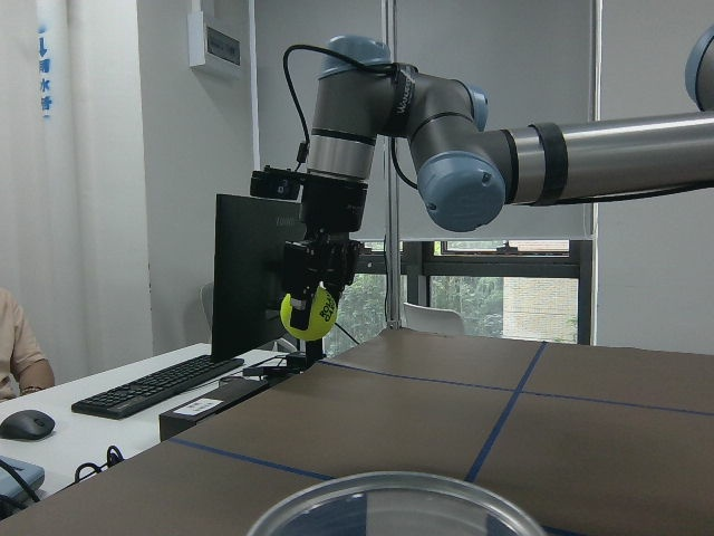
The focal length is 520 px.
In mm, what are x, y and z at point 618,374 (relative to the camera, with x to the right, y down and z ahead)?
(487, 194, 963)

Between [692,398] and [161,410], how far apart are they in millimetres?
990

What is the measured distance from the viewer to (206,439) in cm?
70.0

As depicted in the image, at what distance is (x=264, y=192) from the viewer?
620mm

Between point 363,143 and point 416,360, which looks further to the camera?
point 416,360

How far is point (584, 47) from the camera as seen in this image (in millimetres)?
2183

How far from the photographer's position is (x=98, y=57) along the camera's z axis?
85.96 inches

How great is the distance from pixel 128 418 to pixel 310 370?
0.388 m

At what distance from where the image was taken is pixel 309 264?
57.5cm

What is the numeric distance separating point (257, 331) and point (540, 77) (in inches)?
71.84

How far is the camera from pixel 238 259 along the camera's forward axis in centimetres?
100.6

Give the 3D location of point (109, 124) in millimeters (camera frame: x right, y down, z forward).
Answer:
(-1050, -619, 2197)

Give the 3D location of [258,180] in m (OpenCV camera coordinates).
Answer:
(-0.117, -0.107, 0.614)

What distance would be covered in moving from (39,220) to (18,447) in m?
1.624

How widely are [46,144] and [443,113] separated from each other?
7.343 feet

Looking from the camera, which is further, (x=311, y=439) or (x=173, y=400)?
(x=173, y=400)

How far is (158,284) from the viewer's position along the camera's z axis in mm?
2241

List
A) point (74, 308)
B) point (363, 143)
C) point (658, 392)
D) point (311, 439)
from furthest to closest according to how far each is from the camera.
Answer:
point (74, 308)
point (658, 392)
point (311, 439)
point (363, 143)

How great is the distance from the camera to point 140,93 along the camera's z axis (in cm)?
213.1

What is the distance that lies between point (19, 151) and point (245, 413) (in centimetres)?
201.3

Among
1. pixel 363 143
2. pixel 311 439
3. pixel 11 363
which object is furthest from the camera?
pixel 11 363

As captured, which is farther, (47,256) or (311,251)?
(47,256)

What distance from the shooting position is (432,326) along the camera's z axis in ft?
6.862
